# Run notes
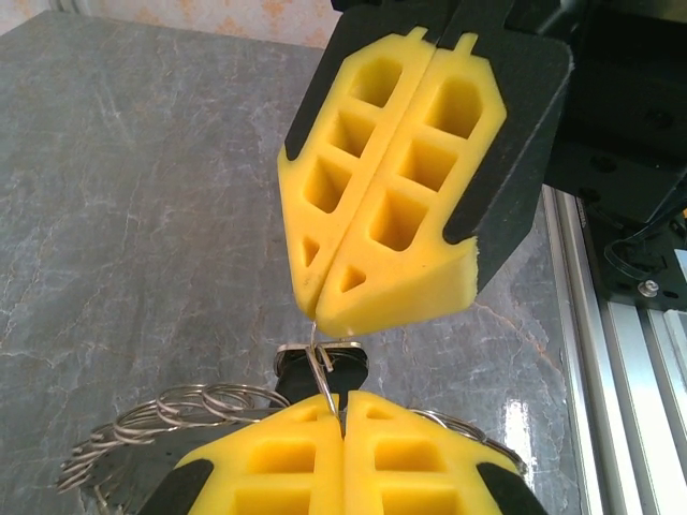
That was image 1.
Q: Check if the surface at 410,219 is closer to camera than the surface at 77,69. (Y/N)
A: Y
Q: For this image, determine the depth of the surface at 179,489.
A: 2.3 inches
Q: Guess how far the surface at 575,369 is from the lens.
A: 11.6 inches
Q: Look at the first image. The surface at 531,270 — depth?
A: 13.7 inches
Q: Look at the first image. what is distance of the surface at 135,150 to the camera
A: 16.7 inches
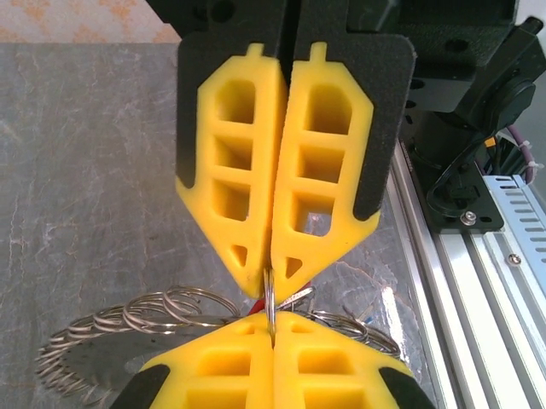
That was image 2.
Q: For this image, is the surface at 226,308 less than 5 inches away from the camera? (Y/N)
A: N
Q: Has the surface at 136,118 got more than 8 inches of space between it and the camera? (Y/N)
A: Y
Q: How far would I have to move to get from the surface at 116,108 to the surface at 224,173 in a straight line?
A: 16.1 inches
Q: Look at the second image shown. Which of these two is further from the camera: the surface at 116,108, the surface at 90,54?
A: the surface at 90,54
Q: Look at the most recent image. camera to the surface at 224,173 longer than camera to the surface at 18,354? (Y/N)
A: N
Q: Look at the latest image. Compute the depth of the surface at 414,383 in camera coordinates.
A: 2.3 inches
